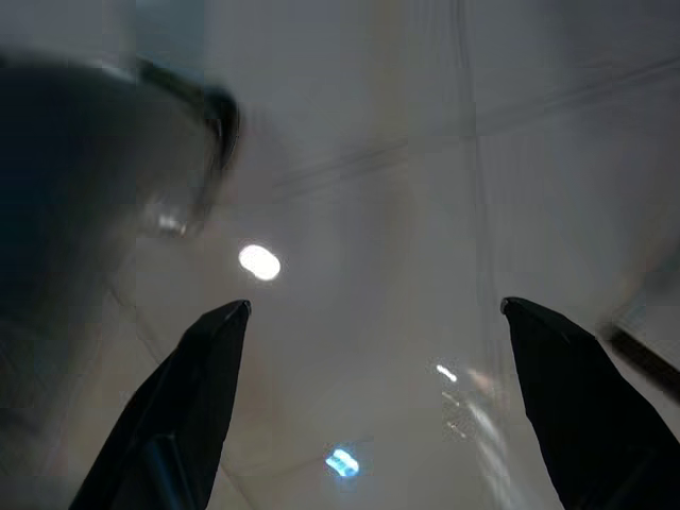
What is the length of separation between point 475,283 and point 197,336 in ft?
2.302

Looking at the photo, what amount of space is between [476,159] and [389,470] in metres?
0.617

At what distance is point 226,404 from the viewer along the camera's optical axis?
0.093 m

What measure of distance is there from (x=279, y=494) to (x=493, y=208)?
0.664m

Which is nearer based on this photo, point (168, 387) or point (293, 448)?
point (168, 387)

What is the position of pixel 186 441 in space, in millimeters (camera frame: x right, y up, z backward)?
(-25, -31, -69)

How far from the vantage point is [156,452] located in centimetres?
6.5

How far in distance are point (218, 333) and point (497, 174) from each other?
25.99 inches

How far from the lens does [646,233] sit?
834 millimetres

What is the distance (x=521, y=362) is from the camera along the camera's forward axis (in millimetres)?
107

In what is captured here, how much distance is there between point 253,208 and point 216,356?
21.01 inches

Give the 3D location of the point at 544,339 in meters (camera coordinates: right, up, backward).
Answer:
(0.045, -0.020, -0.095)

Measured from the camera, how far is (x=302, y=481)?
828 millimetres

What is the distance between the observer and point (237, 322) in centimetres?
10.5

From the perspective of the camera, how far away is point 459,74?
23.80 inches

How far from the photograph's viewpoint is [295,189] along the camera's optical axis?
0.610m

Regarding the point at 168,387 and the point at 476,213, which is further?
the point at 476,213

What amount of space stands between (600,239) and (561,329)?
33.43 inches

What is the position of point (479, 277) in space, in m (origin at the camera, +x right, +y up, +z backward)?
(0.238, -0.048, -0.736)

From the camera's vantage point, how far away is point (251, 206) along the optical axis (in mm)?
602
